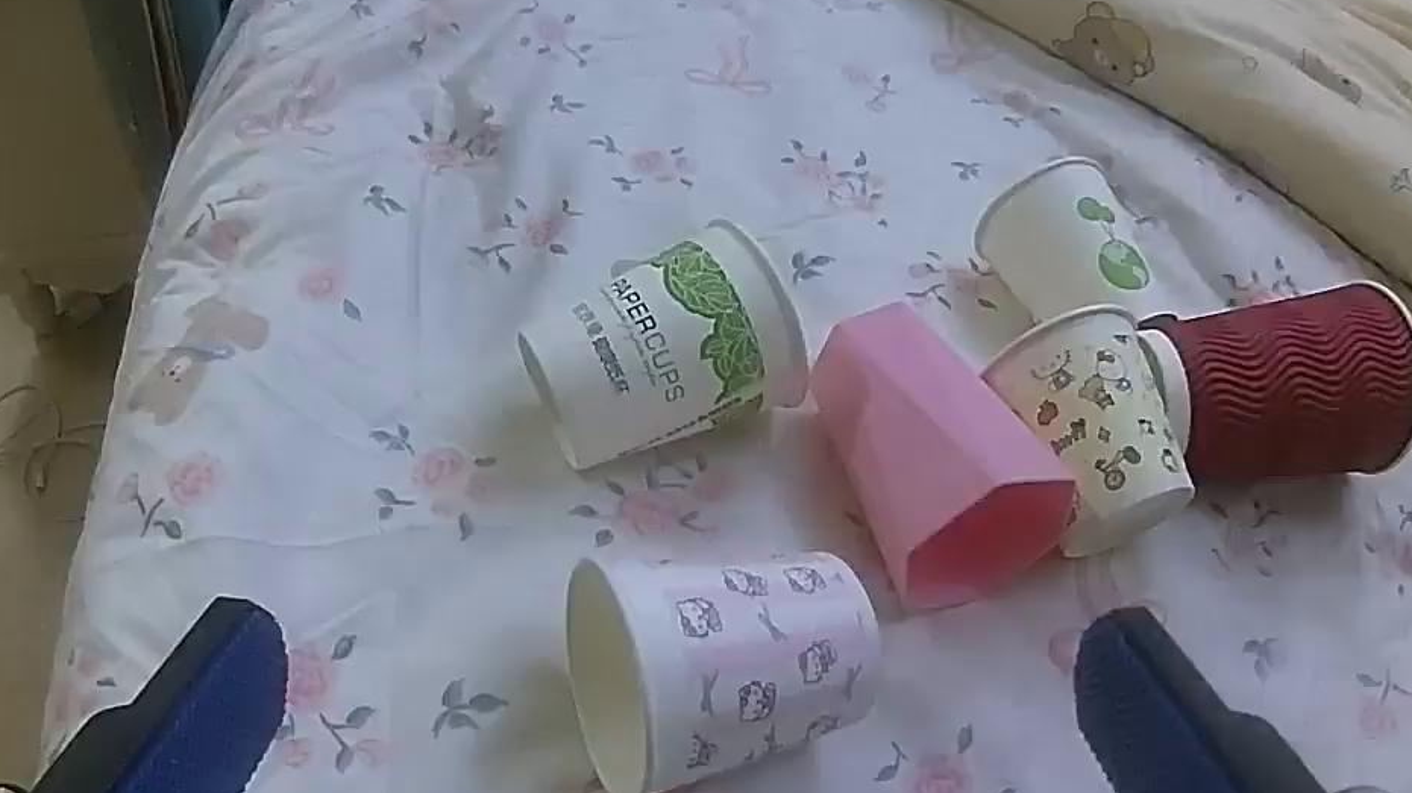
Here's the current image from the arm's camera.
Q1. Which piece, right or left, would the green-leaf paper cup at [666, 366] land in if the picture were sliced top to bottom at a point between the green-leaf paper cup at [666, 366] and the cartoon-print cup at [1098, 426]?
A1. left

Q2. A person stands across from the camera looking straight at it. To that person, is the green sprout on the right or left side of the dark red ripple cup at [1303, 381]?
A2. right

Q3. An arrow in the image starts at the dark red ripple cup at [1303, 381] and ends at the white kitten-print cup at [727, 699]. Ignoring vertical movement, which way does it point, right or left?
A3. left

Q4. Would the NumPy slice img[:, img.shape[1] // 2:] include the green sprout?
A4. yes

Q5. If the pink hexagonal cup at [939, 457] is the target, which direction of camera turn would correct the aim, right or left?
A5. right

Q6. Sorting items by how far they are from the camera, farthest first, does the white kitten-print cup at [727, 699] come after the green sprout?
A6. yes

